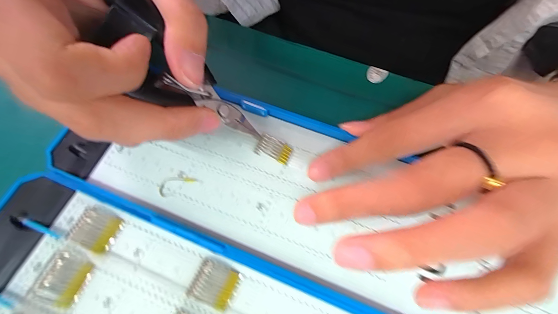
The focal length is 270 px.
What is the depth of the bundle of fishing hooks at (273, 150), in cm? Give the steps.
Endpoints: (257, 141), (290, 155)
Physical span ~ 2.1 cm
Span in the image = sqrt((290 - 257)**2 + (155 - 141)**2) = 36 px
Distance from the camera = focal length * physical span / span in the image = 270 * 2.1 / 36 = 15.8 cm
